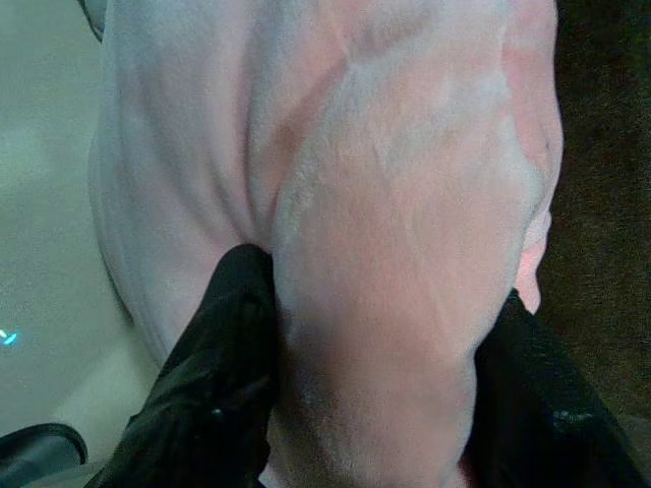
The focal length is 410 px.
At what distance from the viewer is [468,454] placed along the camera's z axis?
6.5cm

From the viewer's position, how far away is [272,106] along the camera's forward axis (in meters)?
0.074

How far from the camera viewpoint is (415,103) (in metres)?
0.062

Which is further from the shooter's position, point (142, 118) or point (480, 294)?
point (142, 118)

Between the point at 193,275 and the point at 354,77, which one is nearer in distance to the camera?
the point at 354,77

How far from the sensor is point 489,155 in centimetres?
6.3

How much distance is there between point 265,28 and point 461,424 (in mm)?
74

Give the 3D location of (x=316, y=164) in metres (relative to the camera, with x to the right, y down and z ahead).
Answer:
(-0.002, -0.012, 0.063)

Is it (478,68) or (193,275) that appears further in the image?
(193,275)

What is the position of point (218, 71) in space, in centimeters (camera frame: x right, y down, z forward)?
(-2.2, -3.5, 8.5)

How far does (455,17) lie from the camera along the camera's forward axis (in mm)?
65

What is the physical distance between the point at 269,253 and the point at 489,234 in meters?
0.039

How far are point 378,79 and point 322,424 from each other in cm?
5.5

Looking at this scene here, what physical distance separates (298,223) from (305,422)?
33 mm

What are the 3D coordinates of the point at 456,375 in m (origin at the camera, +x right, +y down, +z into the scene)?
(0.019, 0.020, 0.060)

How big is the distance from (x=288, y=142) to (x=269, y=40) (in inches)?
0.77

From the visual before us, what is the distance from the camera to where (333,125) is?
6.3 centimetres

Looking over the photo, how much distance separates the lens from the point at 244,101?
0.081 m

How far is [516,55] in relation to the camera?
70 mm

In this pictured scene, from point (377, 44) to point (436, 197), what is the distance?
2.6 cm

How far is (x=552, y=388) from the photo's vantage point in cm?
5.7
